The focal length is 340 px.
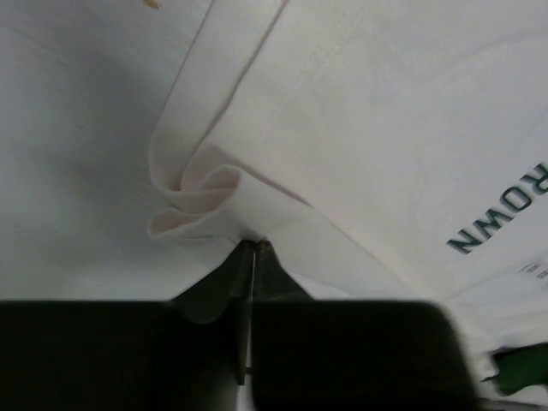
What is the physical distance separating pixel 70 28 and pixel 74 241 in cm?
9.6

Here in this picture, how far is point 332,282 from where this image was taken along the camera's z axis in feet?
0.736

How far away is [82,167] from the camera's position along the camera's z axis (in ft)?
0.459

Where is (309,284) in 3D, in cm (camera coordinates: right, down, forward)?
(2.7, 5.0, 22.0)

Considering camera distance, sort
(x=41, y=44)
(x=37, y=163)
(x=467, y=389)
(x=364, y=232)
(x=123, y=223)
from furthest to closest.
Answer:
(x=364, y=232) → (x=123, y=223) → (x=37, y=163) → (x=41, y=44) → (x=467, y=389)

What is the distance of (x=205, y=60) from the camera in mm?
123

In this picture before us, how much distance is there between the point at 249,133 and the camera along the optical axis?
144 mm

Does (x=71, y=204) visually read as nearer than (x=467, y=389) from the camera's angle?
No

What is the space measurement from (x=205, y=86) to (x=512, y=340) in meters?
0.407

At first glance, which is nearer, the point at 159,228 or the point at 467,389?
the point at 467,389

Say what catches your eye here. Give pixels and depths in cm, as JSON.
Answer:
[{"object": "hem", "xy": [205, 193], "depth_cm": 15.4}]

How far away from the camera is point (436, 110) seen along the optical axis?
0.517ft

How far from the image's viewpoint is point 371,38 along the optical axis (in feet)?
0.430

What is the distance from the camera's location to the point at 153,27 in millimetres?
114

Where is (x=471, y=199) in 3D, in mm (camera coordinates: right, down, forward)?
(123, -5, 202)

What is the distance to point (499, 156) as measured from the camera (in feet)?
0.604

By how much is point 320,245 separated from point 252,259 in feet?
0.288

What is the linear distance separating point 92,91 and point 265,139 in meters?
0.070
